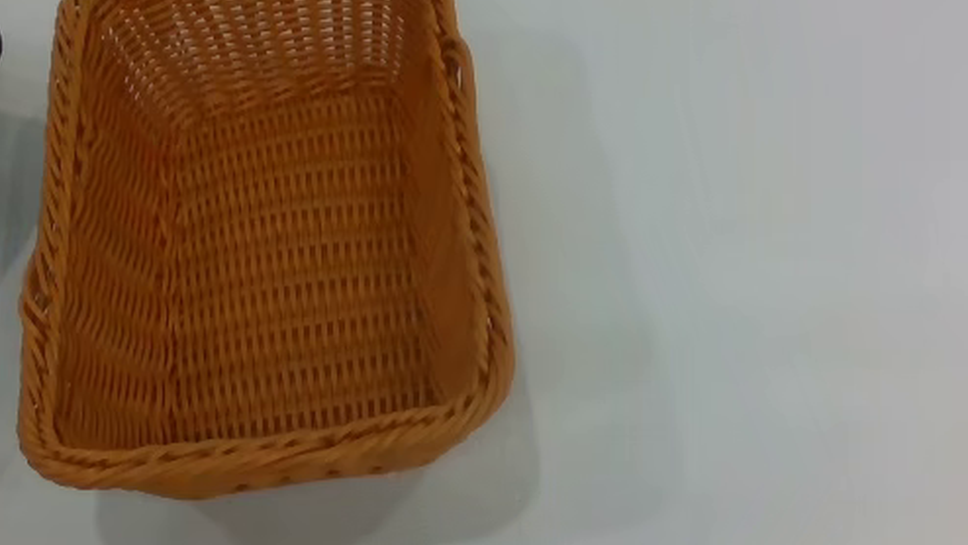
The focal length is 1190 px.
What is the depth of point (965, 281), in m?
0.521
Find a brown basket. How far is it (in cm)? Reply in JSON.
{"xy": [265, 220], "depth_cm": 58.8}
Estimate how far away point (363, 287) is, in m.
0.559
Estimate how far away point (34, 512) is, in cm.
53.3
